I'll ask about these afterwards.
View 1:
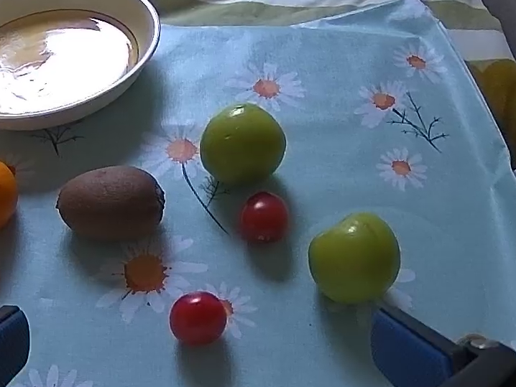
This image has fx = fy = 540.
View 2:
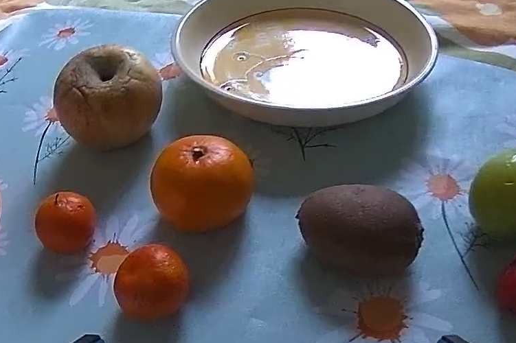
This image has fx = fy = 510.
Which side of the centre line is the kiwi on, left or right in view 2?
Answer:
right
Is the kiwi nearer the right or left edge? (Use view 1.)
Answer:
left
